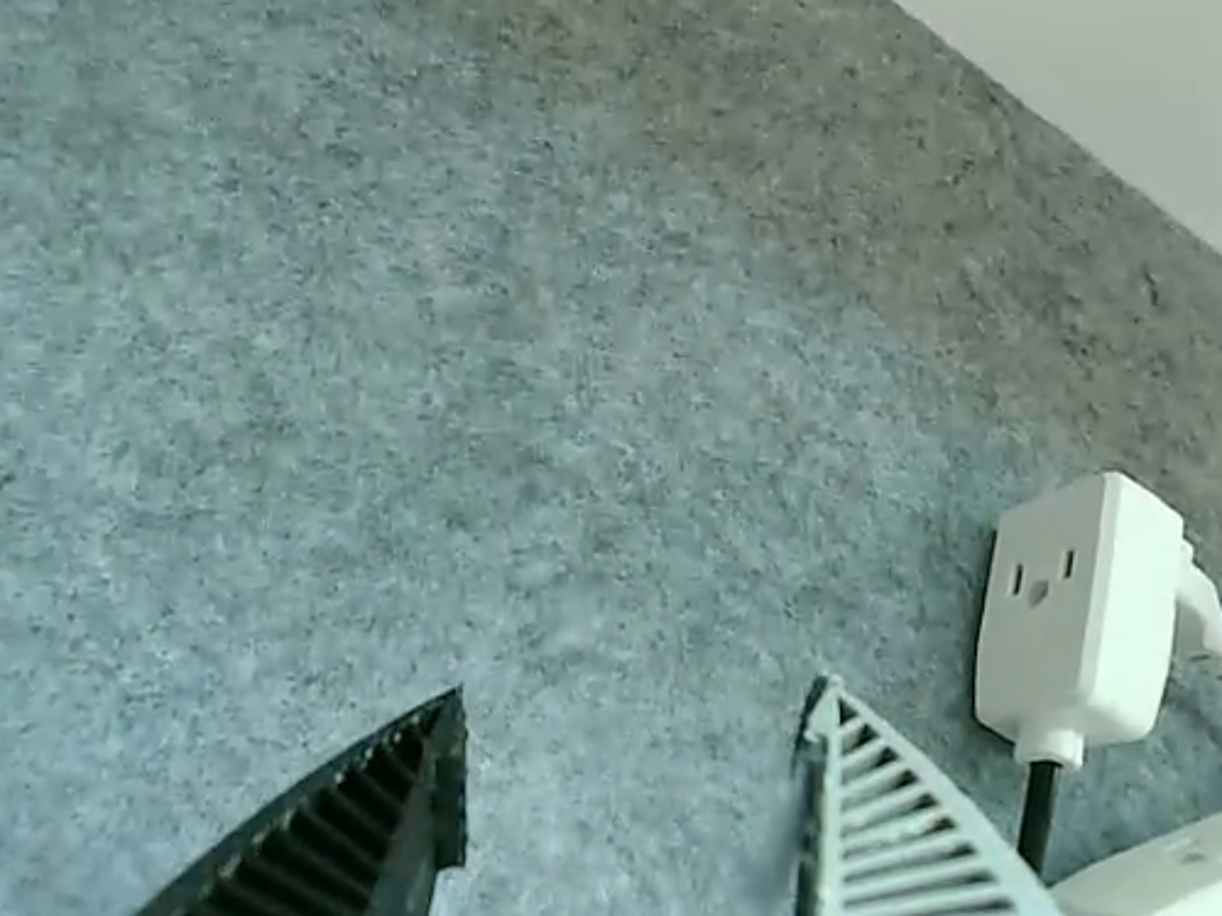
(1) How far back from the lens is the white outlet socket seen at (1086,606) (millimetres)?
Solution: 208mm
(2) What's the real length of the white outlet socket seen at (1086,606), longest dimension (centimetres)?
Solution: 5.8cm
